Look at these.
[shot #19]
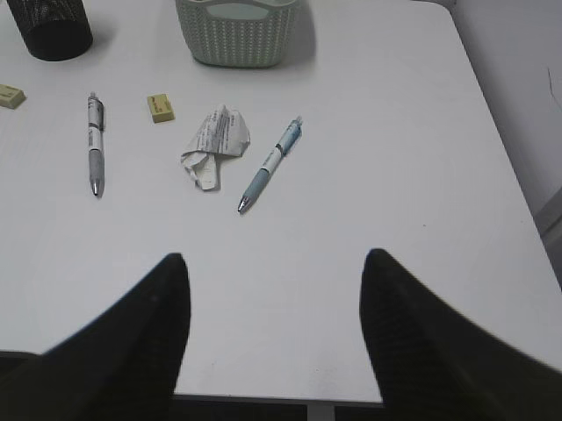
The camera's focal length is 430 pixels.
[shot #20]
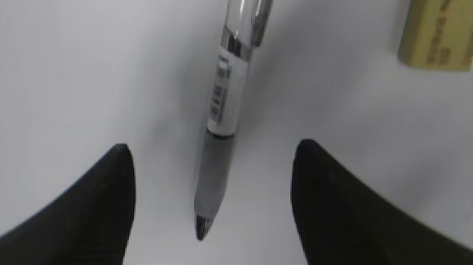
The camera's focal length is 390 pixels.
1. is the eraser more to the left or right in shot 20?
right
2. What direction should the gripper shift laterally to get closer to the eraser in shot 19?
left
